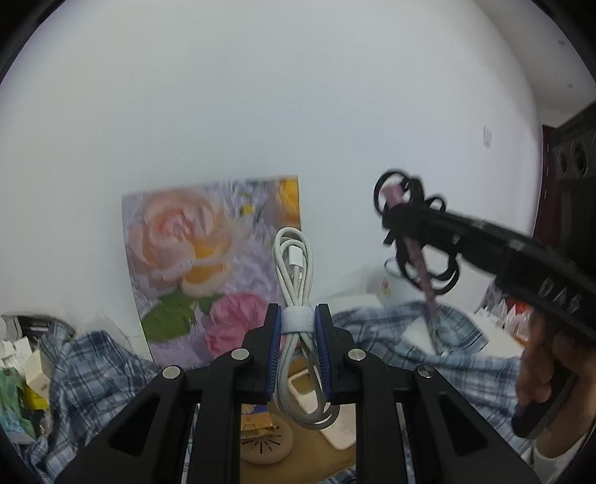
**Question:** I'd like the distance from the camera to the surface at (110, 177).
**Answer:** 27.6 centimeters.

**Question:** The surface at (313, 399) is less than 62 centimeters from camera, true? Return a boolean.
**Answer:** True

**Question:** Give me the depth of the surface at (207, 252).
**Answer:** 33.6 centimeters.

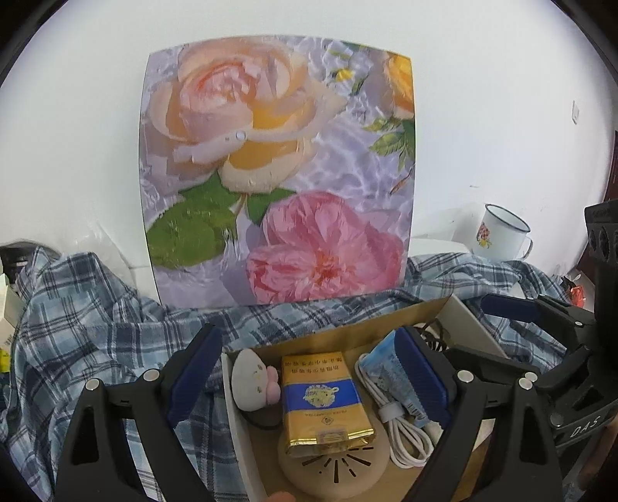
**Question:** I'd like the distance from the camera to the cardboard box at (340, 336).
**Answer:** 19.8 centimeters.

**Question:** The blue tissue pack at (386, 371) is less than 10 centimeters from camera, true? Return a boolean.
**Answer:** False

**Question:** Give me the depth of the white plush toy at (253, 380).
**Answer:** 14.2 centimeters.

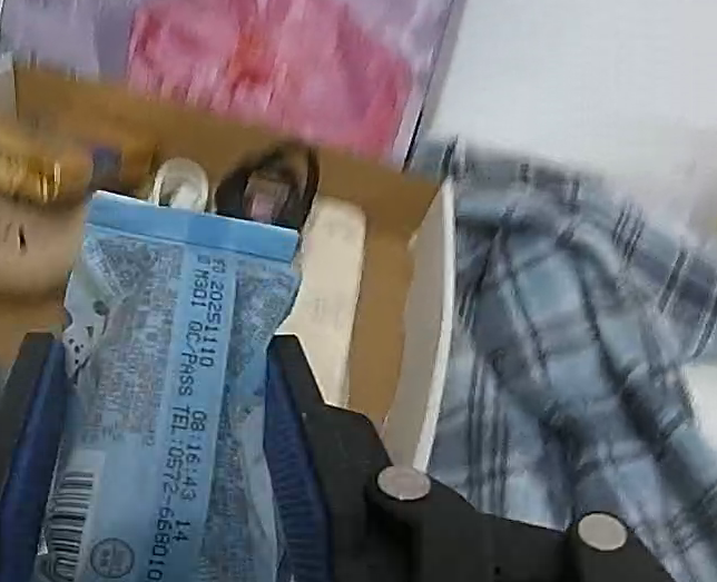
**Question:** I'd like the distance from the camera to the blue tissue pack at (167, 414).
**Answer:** 9.0 centimeters.

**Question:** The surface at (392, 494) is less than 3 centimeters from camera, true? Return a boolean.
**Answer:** False

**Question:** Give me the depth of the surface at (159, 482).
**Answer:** 8.6 centimeters.

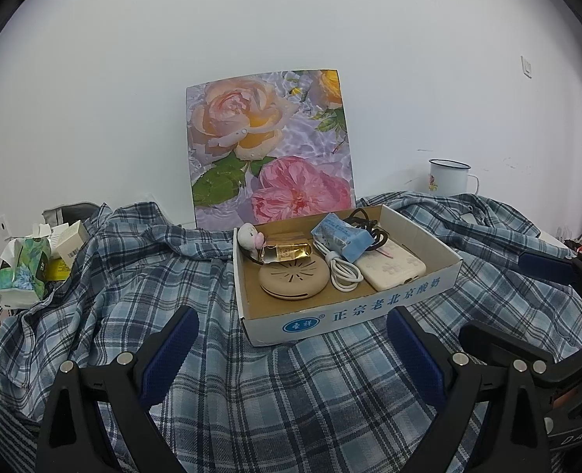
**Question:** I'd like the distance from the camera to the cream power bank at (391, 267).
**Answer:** 26.2 centimeters.

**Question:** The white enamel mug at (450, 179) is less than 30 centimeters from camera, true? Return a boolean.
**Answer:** False

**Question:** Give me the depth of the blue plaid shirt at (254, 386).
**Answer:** 16.1 centimeters.

